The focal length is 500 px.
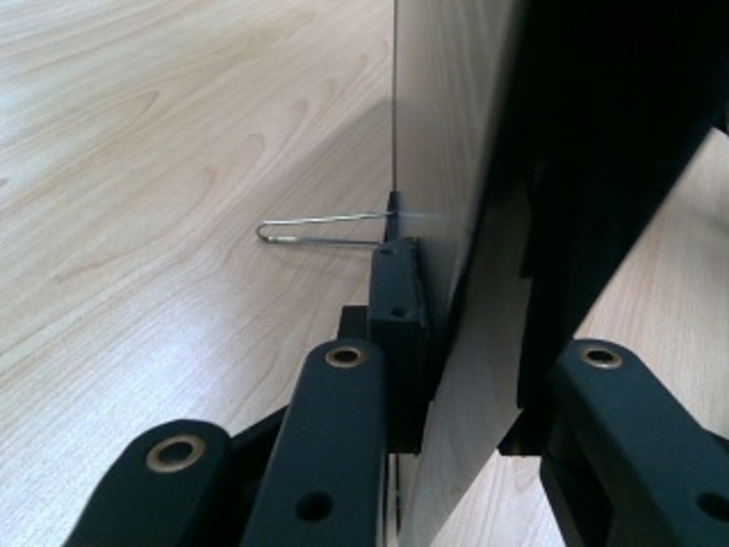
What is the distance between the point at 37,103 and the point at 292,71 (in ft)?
0.51

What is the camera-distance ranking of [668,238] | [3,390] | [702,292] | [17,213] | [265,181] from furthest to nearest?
[668,238], [702,292], [265,181], [17,213], [3,390]

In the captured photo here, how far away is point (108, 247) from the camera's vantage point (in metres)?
0.24

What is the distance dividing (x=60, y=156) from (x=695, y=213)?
1.501 ft

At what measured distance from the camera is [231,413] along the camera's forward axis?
0.21m

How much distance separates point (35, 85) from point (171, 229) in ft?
0.39

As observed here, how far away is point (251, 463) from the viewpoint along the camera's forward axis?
6.9 cm

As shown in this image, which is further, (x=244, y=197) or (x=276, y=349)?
(x=244, y=197)

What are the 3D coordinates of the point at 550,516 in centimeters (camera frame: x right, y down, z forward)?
(8.6, 11.3, 22.4)

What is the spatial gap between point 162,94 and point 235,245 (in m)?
0.12

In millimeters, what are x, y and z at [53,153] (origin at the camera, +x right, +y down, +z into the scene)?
(-157, -61, 258)

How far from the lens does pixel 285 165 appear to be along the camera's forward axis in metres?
0.30

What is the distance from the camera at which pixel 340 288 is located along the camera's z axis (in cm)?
26.2

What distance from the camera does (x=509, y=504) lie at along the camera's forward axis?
22.2cm

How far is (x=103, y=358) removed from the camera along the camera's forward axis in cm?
21.1

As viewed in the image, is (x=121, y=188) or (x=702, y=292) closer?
(x=121, y=188)

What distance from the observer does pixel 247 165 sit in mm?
290
